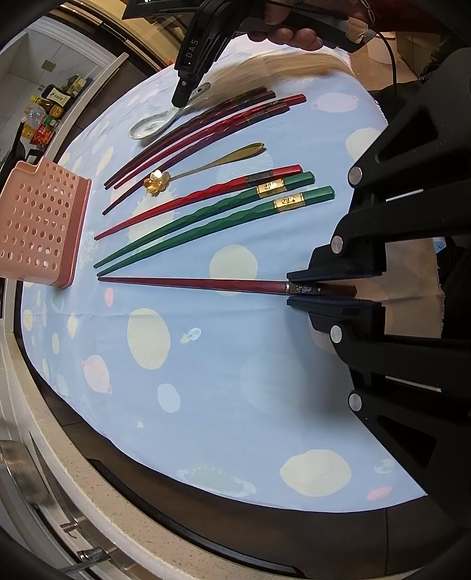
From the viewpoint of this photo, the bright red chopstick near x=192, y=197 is 17 cm away.
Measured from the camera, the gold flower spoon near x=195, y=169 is 18 cm away.
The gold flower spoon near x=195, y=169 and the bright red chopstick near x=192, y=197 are 3 cm apart.
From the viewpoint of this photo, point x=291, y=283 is 13 cm away.
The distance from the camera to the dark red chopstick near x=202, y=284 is 15 cm.
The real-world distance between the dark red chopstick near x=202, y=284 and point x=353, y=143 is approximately 15 cm.
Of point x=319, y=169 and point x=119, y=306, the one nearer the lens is point x=319, y=169.
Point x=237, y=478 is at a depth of 12 cm.
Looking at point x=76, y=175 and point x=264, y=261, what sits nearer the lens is point x=264, y=261.
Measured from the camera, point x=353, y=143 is 12 cm away.
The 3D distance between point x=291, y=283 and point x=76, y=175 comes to 37 cm.
